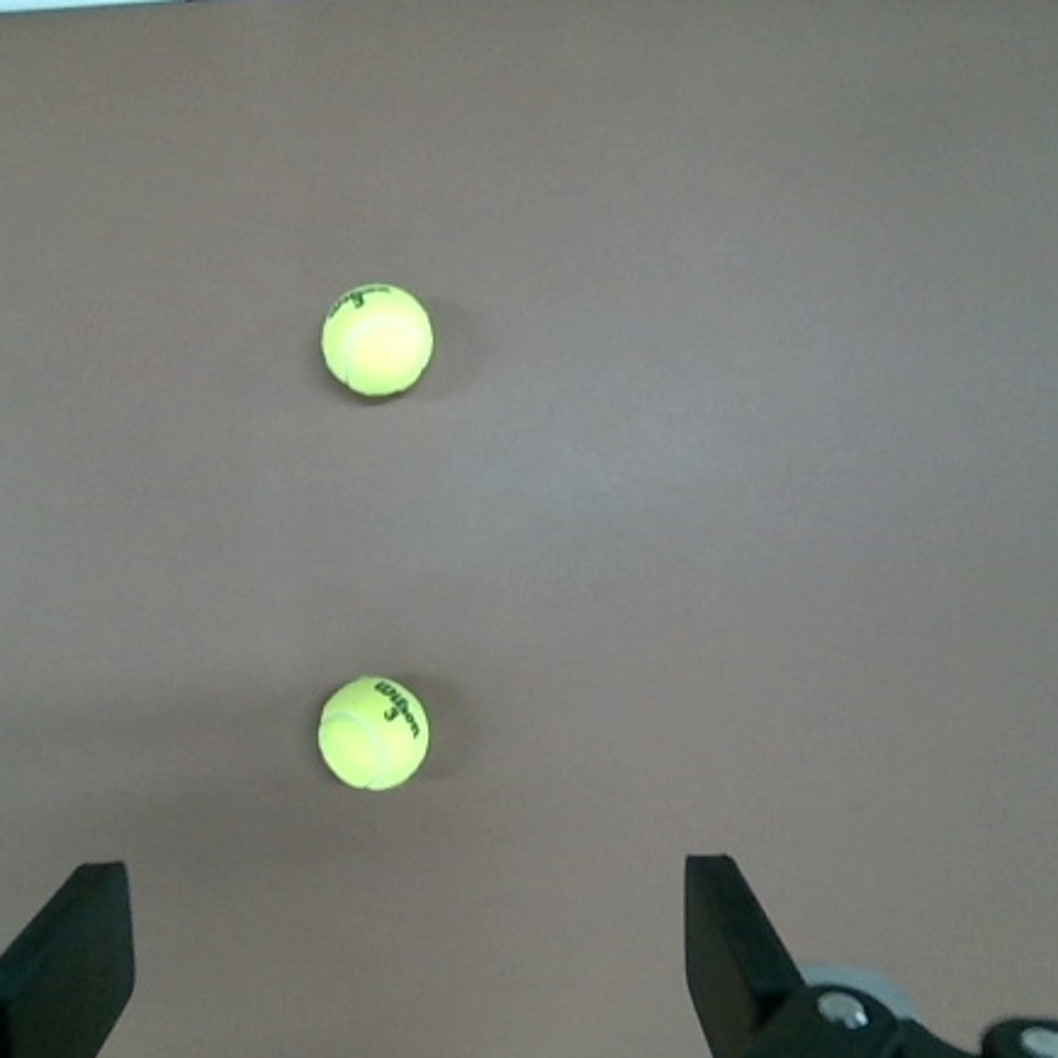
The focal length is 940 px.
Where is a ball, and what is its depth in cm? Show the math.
Position in the image: (375, 733)
Opposite edges: (374, 677), (374, 789)
Size in pixels = 789 - 677 = 112 px
Physical size: about 6.7 cm
Depth = focal length * physical size / size in pixels = 940 * 6.7 / 112 = 56.2 cm
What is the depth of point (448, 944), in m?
0.620
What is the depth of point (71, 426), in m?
0.621
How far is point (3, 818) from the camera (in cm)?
62.1
